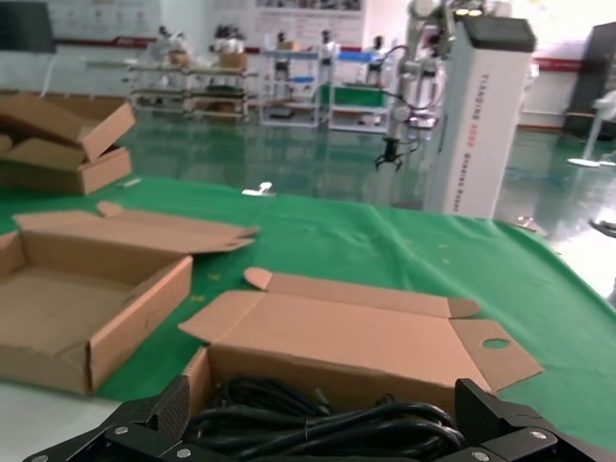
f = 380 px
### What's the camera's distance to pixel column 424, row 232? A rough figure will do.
approximately 0.7 m

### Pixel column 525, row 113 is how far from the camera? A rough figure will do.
approximately 5.5 m

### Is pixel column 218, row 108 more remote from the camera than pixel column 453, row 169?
yes

